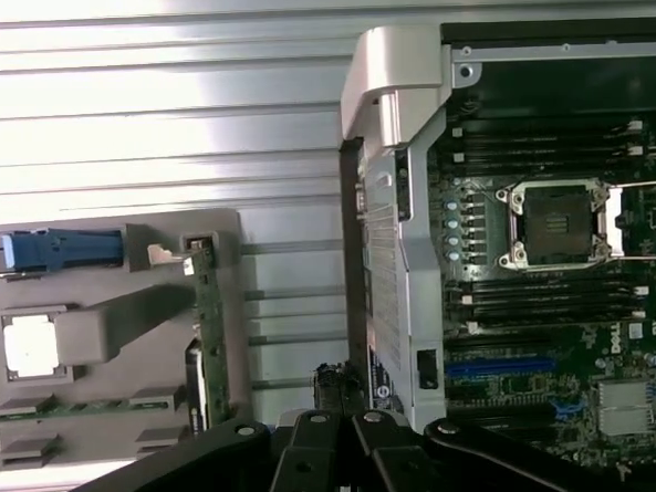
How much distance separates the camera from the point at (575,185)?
36.9 cm

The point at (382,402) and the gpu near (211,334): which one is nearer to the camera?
the gpu near (211,334)

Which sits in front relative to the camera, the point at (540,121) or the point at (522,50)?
the point at (522,50)

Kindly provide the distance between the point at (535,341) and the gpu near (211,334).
26.7 cm

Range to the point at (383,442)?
9.8 cm

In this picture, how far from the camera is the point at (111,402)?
35.5 cm

